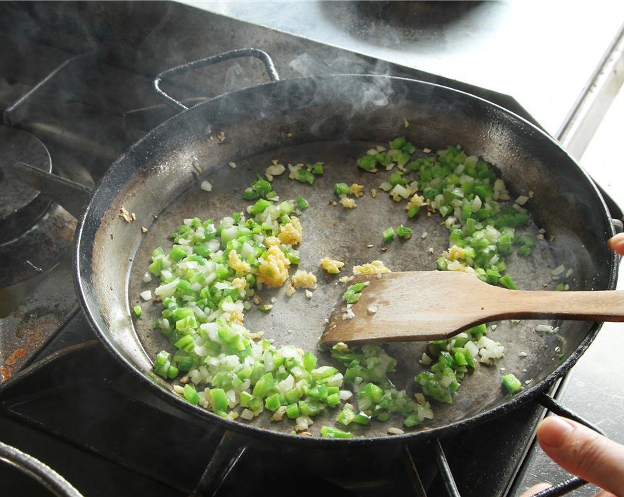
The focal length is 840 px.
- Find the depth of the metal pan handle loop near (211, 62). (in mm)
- Looks like 640 mm.
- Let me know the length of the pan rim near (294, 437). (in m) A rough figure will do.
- Around 0.30 m long.
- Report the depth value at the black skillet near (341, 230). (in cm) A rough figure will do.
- The depth is 61 cm.
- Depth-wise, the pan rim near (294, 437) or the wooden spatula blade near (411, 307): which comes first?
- The pan rim is closer.
